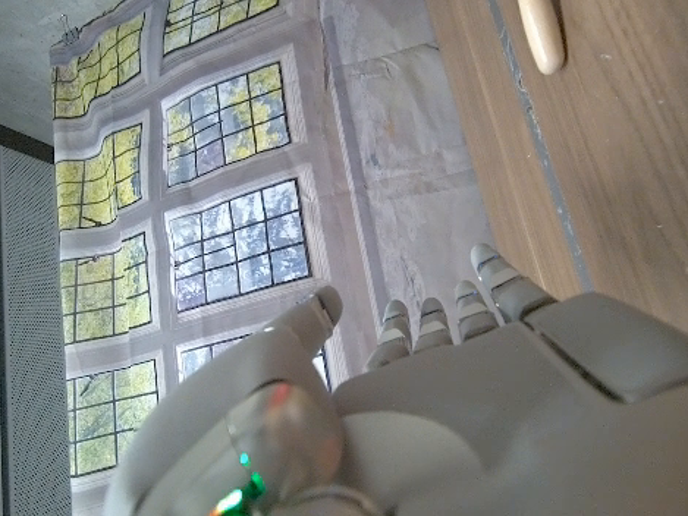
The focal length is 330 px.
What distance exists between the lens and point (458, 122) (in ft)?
1.75

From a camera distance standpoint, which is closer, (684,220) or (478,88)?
(684,220)

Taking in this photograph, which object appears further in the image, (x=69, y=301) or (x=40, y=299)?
(x=40, y=299)

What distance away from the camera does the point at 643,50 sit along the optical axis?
128 millimetres

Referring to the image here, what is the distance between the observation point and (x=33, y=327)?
4.072ft

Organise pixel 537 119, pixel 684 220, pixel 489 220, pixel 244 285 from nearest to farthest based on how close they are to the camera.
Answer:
pixel 684 220 < pixel 537 119 < pixel 489 220 < pixel 244 285

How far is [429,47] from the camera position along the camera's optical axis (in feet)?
1.87

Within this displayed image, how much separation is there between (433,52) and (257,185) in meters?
0.38

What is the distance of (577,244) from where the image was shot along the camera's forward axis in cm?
22.5

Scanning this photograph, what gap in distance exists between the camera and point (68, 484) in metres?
1.18

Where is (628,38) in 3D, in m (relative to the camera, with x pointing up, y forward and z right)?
(0.090, 0.135, 0.127)

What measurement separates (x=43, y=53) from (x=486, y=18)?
1.40 meters

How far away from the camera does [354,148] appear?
22.27 inches

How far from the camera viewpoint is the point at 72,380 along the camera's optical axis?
0.68 meters

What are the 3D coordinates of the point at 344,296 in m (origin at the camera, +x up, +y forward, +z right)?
(-0.058, 0.524, 0.003)

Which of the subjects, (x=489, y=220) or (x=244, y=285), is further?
(x=244, y=285)

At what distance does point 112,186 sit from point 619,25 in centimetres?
87.4

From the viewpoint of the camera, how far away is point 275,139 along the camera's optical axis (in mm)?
610

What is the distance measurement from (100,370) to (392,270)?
603 mm

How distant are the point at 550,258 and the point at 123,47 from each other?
38.08 inches

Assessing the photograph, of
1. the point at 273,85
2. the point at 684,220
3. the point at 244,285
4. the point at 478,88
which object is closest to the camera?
the point at 684,220

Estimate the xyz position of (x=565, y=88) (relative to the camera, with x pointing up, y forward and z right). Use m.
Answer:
(0.099, 0.195, 0.141)

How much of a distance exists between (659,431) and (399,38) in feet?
2.19
